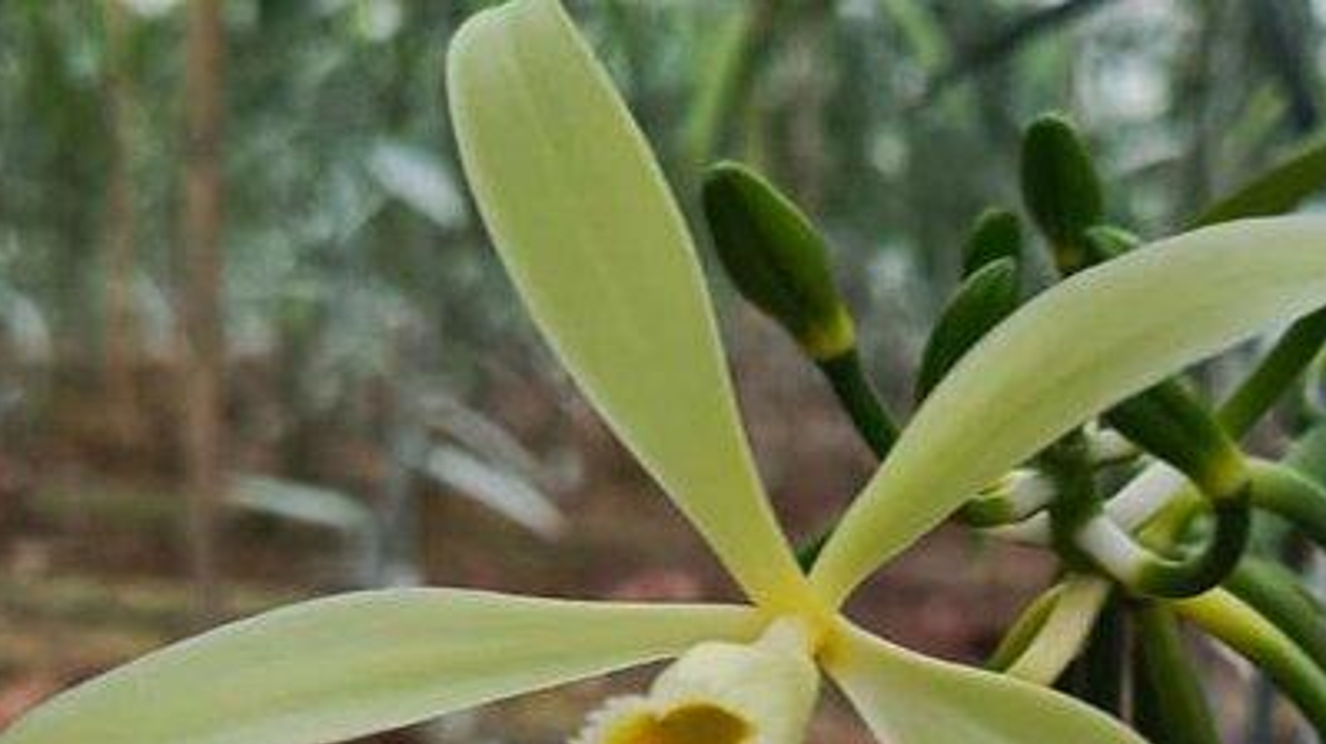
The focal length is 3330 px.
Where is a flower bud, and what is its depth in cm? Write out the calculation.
Position in the image: (775, 260)
Edges: (716, 167), (842, 353)
Size in pixels = sqrt((842 - 716)^2 + (353 - 167)^2) = 225 px
Real size ≈ 1.8 cm
Depth = focal length * real size / size in pixels = 3330 * 1.8 / 225 = 26.6 cm
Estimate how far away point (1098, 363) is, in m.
0.26
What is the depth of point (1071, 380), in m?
0.26
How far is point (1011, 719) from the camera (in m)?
0.27
